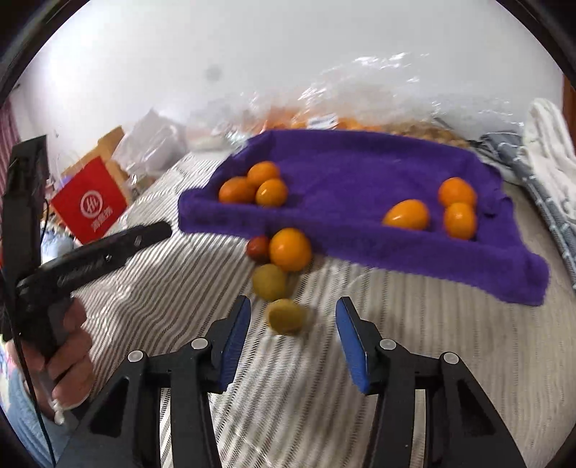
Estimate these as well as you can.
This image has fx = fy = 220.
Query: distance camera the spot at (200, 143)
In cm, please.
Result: about 41.9 cm
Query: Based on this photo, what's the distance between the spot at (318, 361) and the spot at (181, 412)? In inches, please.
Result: about 4.1 in
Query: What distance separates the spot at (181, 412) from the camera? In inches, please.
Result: about 1.6 in
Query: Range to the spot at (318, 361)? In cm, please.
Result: about 12.8 cm
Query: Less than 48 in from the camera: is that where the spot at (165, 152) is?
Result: yes
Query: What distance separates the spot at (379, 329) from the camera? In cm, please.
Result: about 13.6 cm
